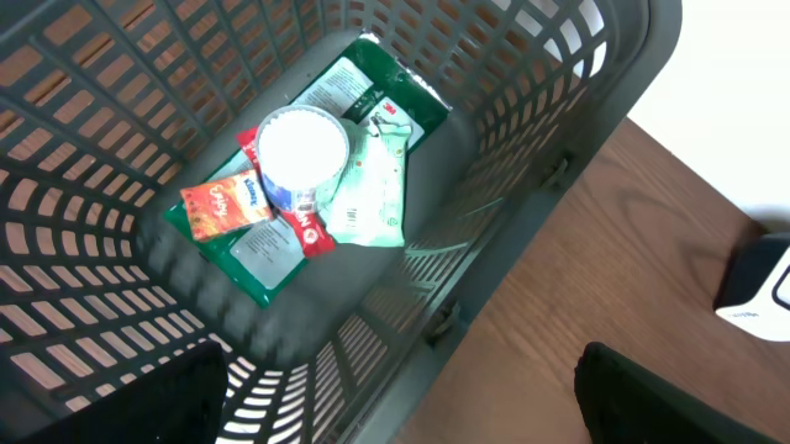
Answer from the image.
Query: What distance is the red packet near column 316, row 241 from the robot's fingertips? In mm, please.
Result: 328 mm
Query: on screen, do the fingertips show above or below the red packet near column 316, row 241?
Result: below
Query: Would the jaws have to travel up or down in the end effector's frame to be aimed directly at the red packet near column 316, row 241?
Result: down
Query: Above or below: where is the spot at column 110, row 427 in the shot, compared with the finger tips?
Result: below
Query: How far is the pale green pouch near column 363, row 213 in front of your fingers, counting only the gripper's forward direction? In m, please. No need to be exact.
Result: 0.31 m
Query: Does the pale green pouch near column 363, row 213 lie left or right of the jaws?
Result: left
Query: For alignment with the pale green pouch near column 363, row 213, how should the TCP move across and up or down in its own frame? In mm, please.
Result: 36 mm left, 106 mm down
